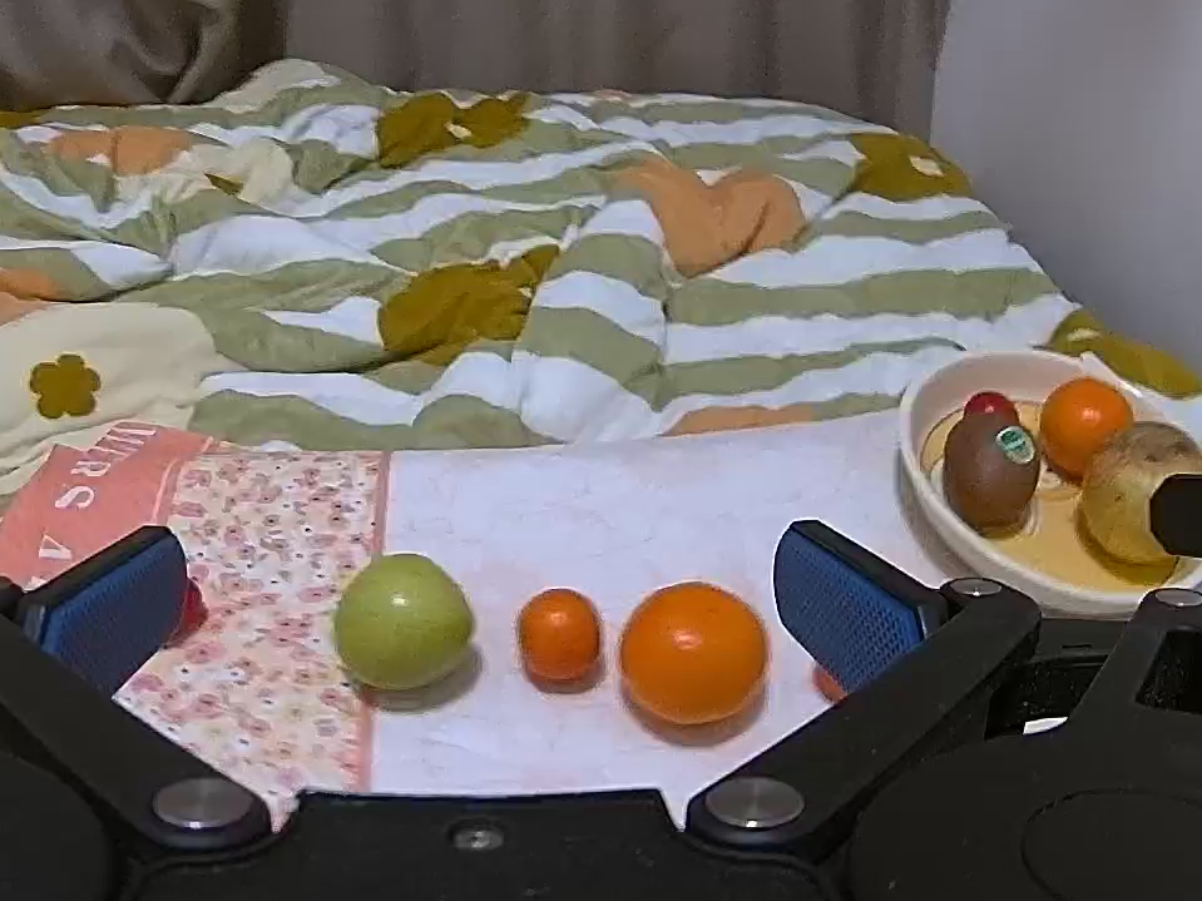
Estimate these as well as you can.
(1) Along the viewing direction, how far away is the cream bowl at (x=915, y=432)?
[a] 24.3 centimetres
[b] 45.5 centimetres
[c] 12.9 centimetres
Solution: [b]
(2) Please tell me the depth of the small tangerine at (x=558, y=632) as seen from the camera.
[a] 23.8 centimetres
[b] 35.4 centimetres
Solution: [b]
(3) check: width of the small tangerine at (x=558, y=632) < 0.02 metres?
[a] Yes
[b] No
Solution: [b]
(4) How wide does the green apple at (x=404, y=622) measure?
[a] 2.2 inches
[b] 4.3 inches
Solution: [a]
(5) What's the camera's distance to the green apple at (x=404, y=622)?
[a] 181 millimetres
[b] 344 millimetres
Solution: [b]
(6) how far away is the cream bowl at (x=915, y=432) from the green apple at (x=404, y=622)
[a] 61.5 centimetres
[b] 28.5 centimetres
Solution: [b]
